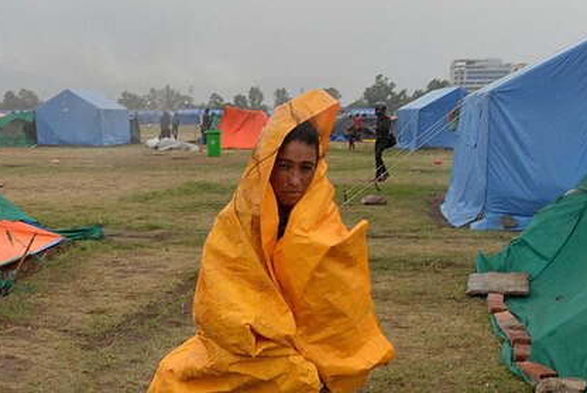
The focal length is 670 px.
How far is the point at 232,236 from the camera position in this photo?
2.07 m

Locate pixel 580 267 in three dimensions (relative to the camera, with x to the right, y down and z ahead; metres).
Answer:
(2.32, 0.58, 5.46)

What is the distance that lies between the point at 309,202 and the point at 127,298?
4.41 m

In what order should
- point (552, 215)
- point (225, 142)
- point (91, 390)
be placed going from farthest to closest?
1. point (225, 142)
2. point (552, 215)
3. point (91, 390)

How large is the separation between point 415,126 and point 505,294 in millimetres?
19093

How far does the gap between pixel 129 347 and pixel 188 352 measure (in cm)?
283

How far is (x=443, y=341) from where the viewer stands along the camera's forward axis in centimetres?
499

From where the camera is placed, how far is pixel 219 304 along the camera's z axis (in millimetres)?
1978

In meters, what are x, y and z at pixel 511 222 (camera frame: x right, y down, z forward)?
(3.23, 0.40, 10.07)

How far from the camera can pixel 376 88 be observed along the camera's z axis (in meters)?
66.2

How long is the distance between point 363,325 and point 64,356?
321cm

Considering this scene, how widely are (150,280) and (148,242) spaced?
1.97m

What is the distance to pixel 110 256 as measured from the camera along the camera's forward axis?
25.8 feet

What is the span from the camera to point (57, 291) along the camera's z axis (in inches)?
249

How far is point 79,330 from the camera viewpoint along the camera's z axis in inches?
207

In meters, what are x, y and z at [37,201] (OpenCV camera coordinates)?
(-4.78, 0.11, 12.54)

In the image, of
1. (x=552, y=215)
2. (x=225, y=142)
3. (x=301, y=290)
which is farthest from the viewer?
(x=225, y=142)

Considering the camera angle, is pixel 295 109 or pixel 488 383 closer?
pixel 295 109

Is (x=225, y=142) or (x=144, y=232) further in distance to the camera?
(x=225, y=142)

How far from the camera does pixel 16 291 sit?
616cm

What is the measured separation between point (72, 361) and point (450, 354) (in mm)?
2655

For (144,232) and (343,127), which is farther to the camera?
(343,127)

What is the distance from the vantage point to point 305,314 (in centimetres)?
206
